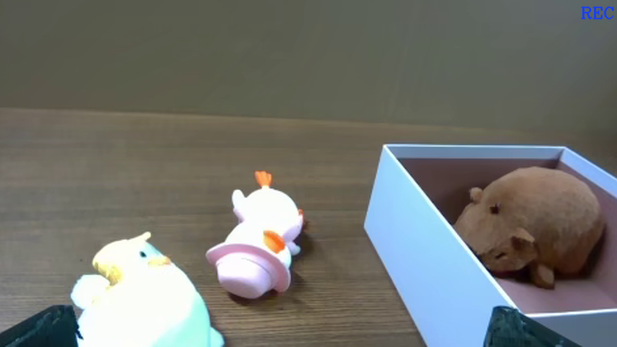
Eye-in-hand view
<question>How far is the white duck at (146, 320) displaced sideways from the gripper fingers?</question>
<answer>Left 7.0 cm.</answer>
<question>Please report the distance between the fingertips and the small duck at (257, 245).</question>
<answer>20.4 cm.</answer>
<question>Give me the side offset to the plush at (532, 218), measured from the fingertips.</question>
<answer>Right 19.1 cm.</answer>
